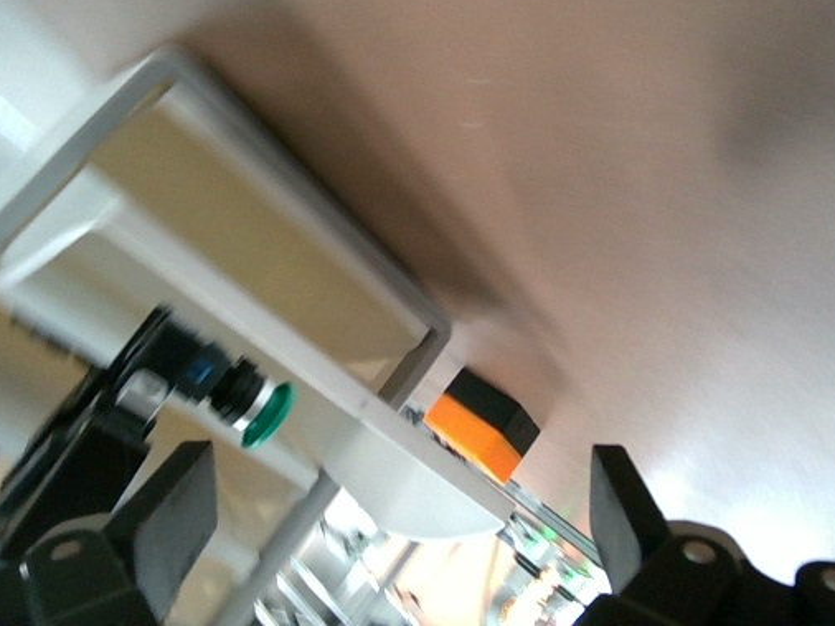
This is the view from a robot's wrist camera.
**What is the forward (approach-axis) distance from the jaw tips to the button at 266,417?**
~16.4 cm.

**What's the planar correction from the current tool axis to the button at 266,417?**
8.2 cm left and 4.6 cm down.

